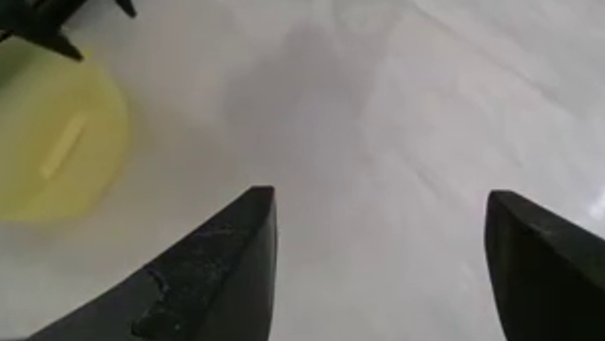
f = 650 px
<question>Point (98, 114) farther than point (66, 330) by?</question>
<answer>About 31.2 centimetres.</answer>
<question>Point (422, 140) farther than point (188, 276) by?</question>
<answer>About 24.3 centimetres.</answer>
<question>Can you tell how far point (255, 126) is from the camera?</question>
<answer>About 35.6 centimetres.</answer>
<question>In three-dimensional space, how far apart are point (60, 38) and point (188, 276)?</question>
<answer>About 29.7 centimetres.</answer>
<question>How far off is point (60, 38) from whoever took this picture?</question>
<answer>About 33.8 centimetres.</answer>
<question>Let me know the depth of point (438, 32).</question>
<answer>About 33.4 centimetres.</answer>
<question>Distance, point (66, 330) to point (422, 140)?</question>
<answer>About 26.8 centimetres.</answer>
